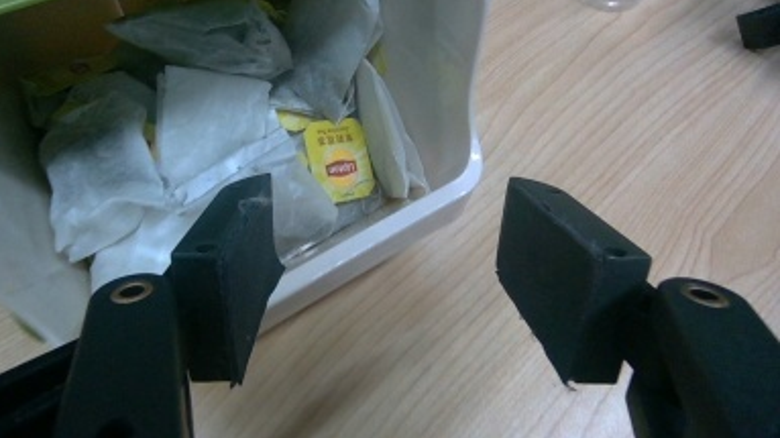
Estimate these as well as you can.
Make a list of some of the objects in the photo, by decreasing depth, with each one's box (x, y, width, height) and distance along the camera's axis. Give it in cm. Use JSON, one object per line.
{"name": "yellow tea bag tag", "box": [303, 118, 72, 86], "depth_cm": 17.9}
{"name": "tea bag", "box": [336, 185, 49, 45], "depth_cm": 17.8}
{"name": "yellow tea bag tag", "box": [277, 108, 37, 26], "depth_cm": 17.4}
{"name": "yellow tea bag tag", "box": [367, 41, 20, 34], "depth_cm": 17.1}
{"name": "tea bag", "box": [356, 59, 72, 141], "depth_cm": 16.7}
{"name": "yellow tea bag tag", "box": [20, 53, 96, 43], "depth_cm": 16.7}
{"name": "tea bag", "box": [157, 67, 118, 124], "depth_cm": 15.0}
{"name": "tea bag", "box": [39, 94, 124, 167], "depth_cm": 13.9}

